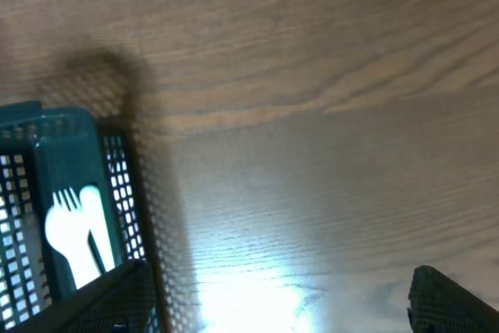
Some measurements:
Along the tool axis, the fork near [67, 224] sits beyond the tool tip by 23.6 cm.
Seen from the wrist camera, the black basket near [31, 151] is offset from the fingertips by 25.4 cm left.
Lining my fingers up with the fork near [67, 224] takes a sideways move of 21.7 cm left.
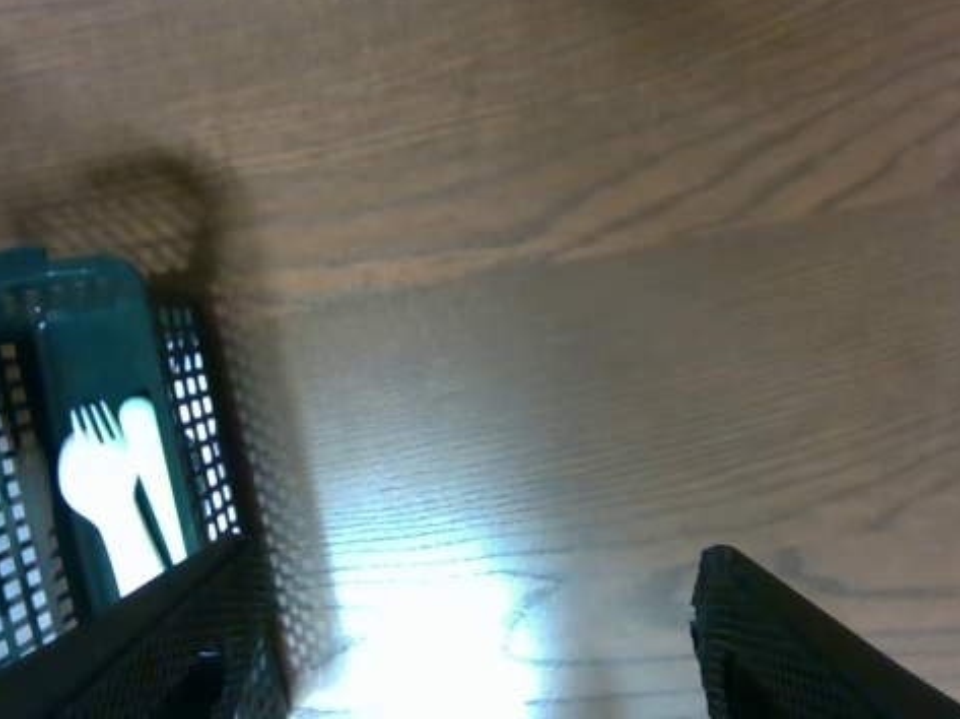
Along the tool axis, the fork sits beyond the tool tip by 23.9 cm.
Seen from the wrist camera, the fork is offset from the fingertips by 21.7 cm left.
